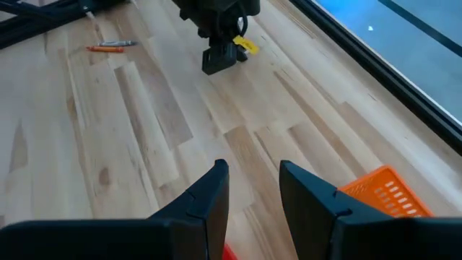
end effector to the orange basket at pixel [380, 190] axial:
0.15 m.
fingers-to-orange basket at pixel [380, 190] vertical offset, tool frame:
Down: 0.12 m.
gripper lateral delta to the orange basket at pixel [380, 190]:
Right: 0.17 m.
